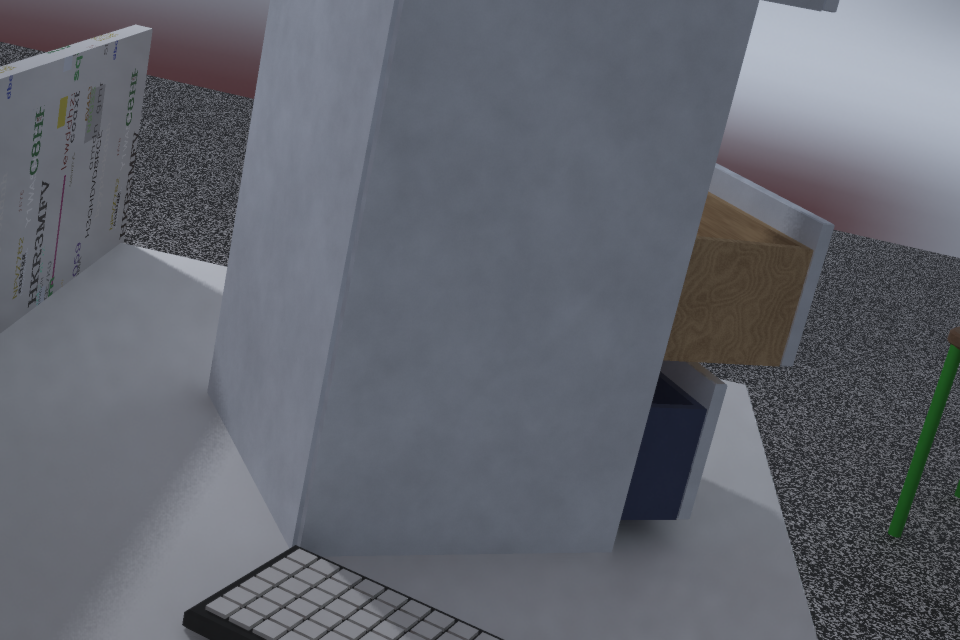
Q: Answer this for the image: the surface at (215, 629) closer to the camera than the surface at (503, 377)? True or false?
A: True.
Q: distance camera the surface at (484, 341)
Measure in millimetres.
A: 1037 mm.
Q: Taking the surface at (575, 208) as the reference, how far behind it is the surface at (953, 591) in depth (millimetres)?
A: 1753 mm.
